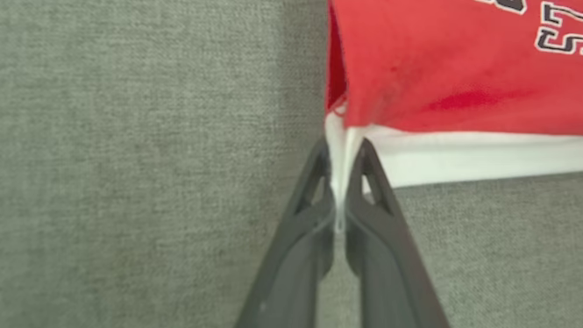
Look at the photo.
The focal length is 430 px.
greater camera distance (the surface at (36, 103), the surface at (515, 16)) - the surface at (515, 16)
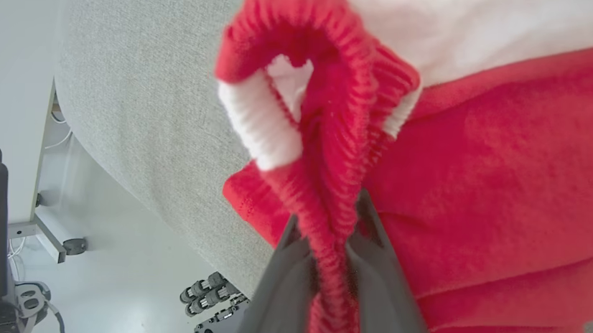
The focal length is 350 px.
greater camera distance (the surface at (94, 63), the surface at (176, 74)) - the surface at (94, 63)
